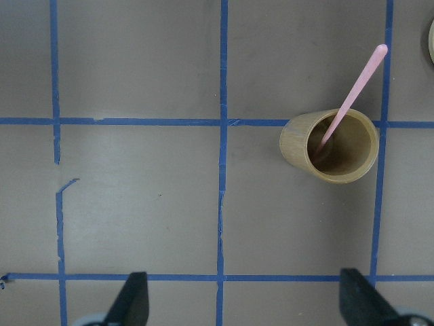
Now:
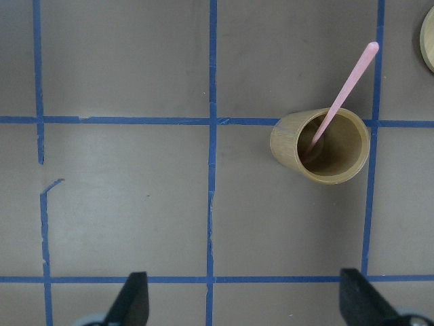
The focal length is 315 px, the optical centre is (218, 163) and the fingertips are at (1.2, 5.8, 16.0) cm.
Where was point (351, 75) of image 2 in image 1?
[360, 76]
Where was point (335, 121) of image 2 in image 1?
[344, 121]
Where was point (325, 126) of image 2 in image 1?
[334, 127]
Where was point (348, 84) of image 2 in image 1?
[357, 85]
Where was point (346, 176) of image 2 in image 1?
[355, 175]
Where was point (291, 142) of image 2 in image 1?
[301, 143]
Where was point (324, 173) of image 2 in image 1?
[334, 173]
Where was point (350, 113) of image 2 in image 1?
[359, 113]
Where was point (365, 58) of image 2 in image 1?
[374, 60]
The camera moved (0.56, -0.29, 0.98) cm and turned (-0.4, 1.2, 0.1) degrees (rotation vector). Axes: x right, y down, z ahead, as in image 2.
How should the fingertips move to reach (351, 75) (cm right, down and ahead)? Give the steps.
Same point in image 1: (360, 76)
Lens distortion: small
With the camera's turn undone = (360, 76) rotated by (0.4, -1.2, -0.1) degrees = (352, 74)
Disparity in x = 352 − 351 = 1 px, too small to triangulate
Depth by eye ≈ 27.3 cm
Right of the camera = (x − centre x) × depth / focal length = (351 − 218) × 27.3 / 315 = 11.5 cm
Down from the camera = (y − centre y) × depth / focal length = (75 − 163) × 27.3 / 315 = -7.6 cm
Offset = (right, down, depth) − fingertips = (11.5, -7.6, 27.3) − (1.2, 5.8, 16.0) = (10.3, -13.4, 11.3) cm
Would closing now pinch that exact spot? no
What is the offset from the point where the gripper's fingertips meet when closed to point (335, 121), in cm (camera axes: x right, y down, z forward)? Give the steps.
Same point in image 1: (344, 121)
Lens distortion: small
With the camera's turn undone = (344, 121) rotated by (0.4, -1.2, -0.1) degrees = (336, 119)
Disparity in y = 119 − 121 = -2 px, too small to triangulate
Depth by eye ≈ 36.9 cm
Right of the camera = (x − centre x) × depth / focal length = (335 − 218) × 36.9 / 315 = 13.7 cm
Down from the camera = (y − centre y) × depth / focal length = (121 − 163) × 36.9 / 315 = -4.9 cm
Offset = (right, down, depth) − fingertips = (13.7, -4.9, 36.9) − (1.2, 5.8, 16.0) = (12.5, -10.7, 20.9) cm
Would closing now pinch that exact spot? no
